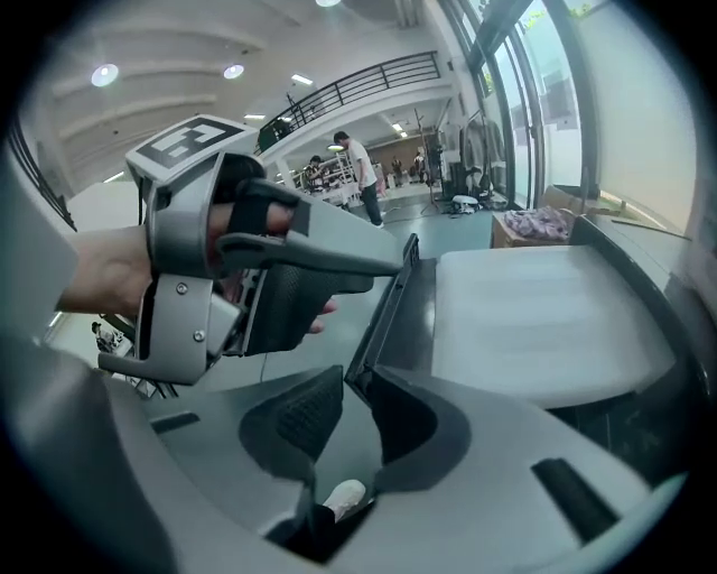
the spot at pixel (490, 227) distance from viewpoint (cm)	170
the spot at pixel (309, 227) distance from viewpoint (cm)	9
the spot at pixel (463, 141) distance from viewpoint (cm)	188
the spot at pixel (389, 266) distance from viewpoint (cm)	11
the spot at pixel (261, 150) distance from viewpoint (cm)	422
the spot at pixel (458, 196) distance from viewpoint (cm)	228
